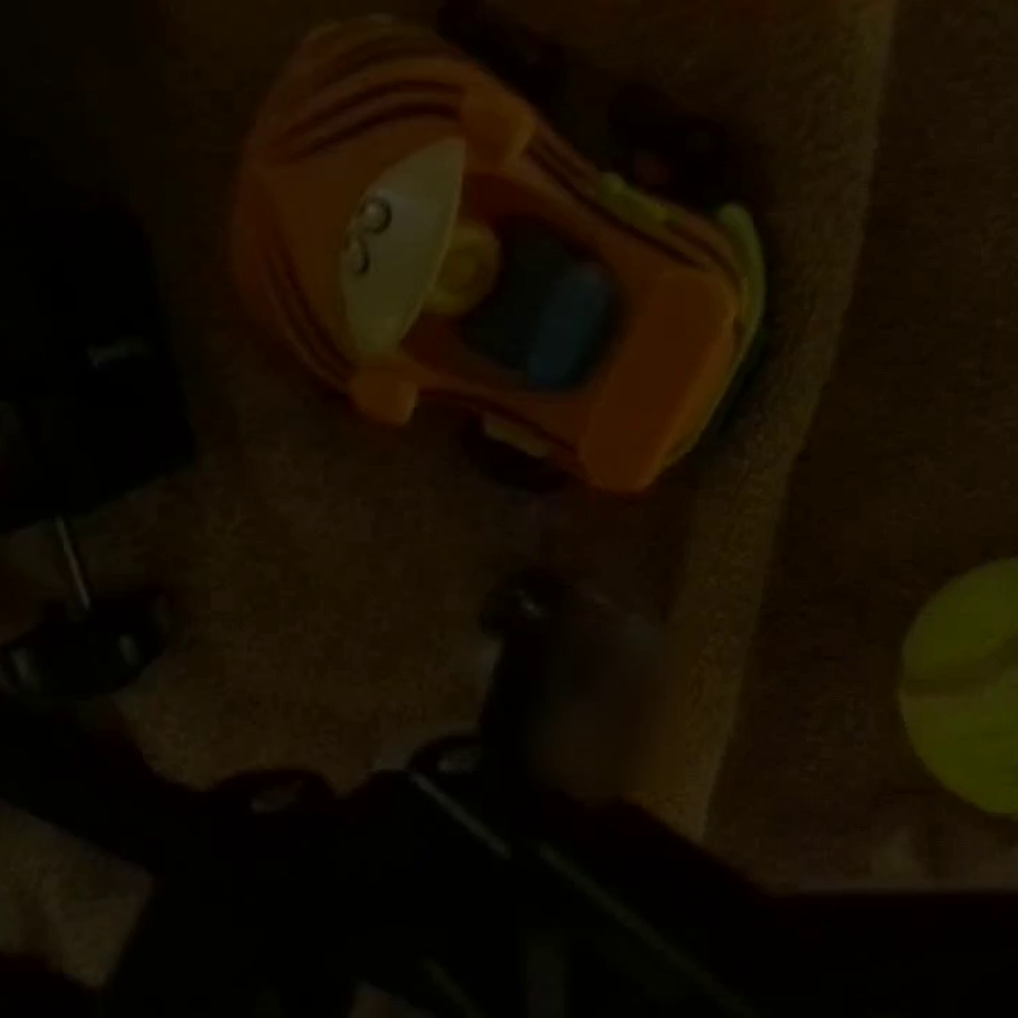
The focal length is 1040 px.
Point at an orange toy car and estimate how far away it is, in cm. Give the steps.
Pixel: (641, 369)
Edges: (383, 421), (565, 140)
Apparent span = √((565 − 383)² + (421 − 140)²) = 335 px
Real span ≈ 6.9 cm
Distance from the camera = focal length × real span / apparent span = 1040 × 6.9 / 335 = 21.4 cm
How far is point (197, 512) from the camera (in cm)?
28.9
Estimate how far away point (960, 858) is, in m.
0.276
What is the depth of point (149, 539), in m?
0.294
